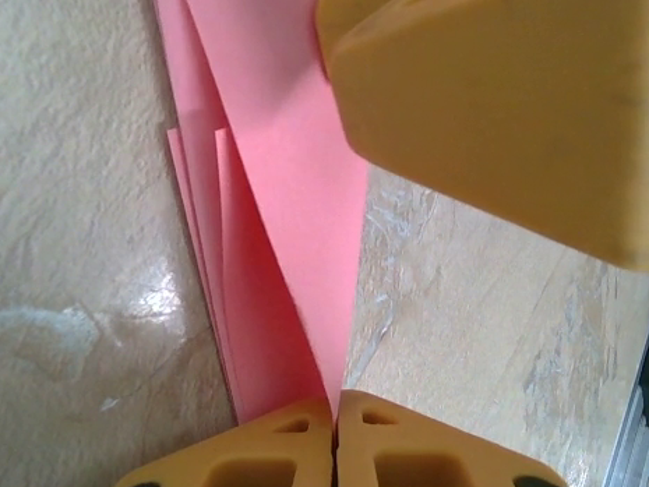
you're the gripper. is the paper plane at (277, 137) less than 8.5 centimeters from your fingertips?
Yes
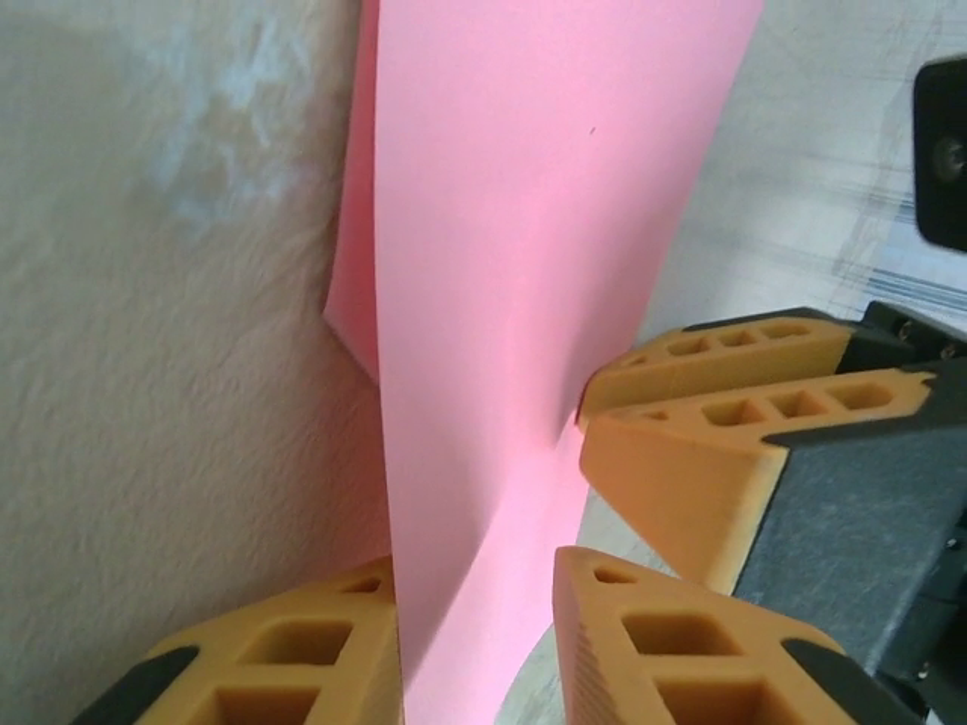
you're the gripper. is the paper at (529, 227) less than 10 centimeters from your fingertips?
Yes
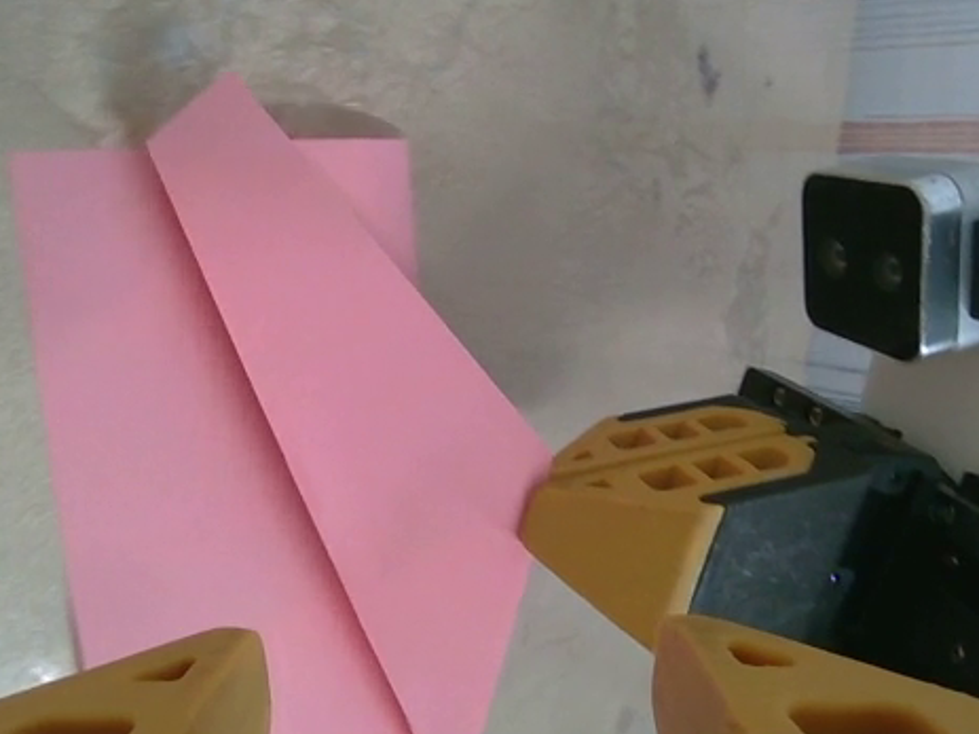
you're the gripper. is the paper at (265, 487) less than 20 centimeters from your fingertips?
Yes
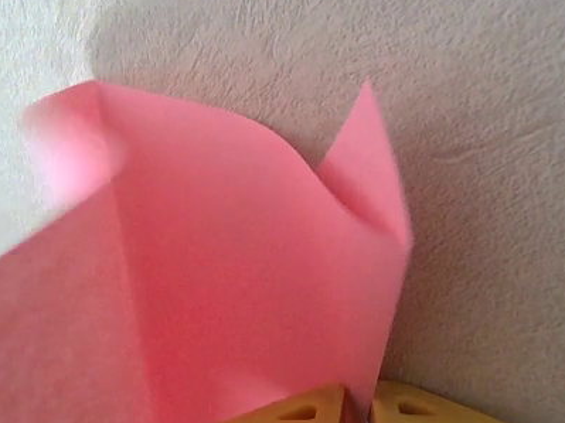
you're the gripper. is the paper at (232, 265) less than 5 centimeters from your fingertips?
Yes
